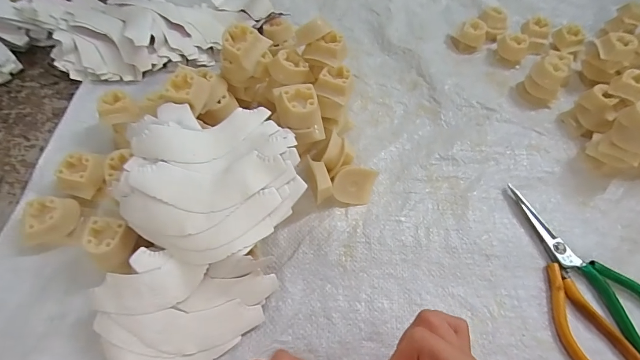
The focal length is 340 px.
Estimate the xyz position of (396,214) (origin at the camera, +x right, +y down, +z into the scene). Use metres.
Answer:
(0.079, 0.036, 0.348)

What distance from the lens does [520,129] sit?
1.337ft

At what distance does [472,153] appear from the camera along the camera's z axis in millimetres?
392

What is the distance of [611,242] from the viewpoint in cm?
34.5

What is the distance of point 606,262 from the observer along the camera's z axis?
0.333 metres

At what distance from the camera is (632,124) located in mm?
348

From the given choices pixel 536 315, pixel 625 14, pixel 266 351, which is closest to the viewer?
pixel 266 351

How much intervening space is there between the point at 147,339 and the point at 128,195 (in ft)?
0.363

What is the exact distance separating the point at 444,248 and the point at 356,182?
0.109 m

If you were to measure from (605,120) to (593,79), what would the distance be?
10.6 cm

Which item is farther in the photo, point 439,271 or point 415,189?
point 415,189

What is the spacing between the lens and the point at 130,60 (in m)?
0.407

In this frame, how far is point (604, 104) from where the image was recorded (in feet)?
1.285

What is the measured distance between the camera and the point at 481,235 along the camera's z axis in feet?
1.123

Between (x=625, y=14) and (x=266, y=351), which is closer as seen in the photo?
(x=266, y=351)

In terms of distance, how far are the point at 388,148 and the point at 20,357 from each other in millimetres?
379

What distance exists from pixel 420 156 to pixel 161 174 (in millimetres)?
271

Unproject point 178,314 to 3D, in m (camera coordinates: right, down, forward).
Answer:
(-0.109, 0.103, 0.260)

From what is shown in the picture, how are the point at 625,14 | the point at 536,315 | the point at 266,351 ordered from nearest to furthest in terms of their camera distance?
1. the point at 266,351
2. the point at 536,315
3. the point at 625,14

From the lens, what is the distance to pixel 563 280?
315mm

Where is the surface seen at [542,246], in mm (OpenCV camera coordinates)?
(223, 67, 337)

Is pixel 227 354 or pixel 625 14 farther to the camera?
pixel 625 14

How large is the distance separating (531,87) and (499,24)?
0.437ft
